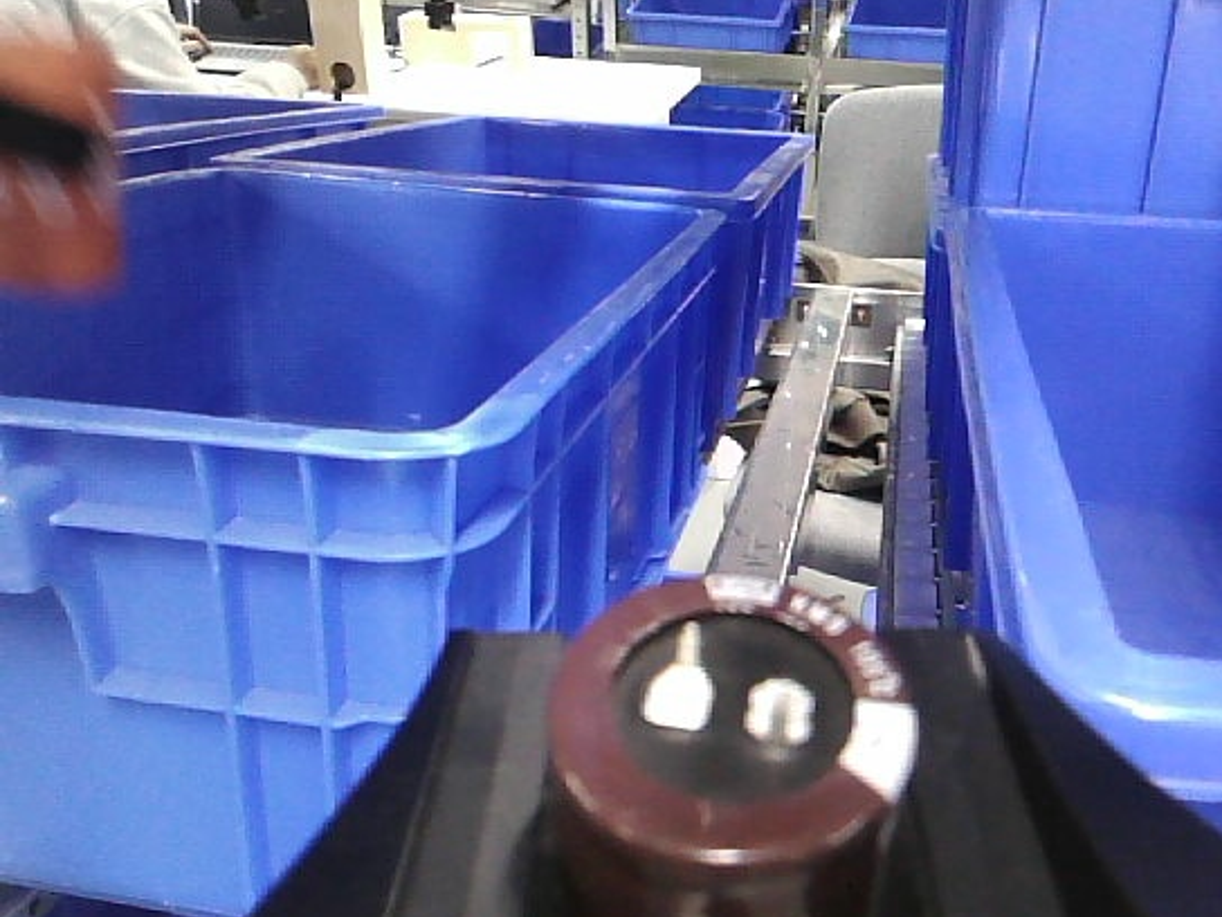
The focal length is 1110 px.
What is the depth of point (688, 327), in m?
0.544
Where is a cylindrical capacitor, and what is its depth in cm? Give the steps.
Position in the image: (735, 727)
Endpoints: (555, 779), (906, 779)
Size in pixels = 906 − 555 = 351 px
Actual size ≈ 2.5 cm
Distance from the camera = focal length × actual size / size in pixels = 1110 × 2.5 / 351 = 7.9 cm
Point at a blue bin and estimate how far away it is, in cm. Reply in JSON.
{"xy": [171, 131], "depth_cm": 78.8}
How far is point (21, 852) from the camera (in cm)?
32.2
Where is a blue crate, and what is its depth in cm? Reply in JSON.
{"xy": [277, 533], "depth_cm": 27.1}
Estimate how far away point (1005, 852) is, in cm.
8.1
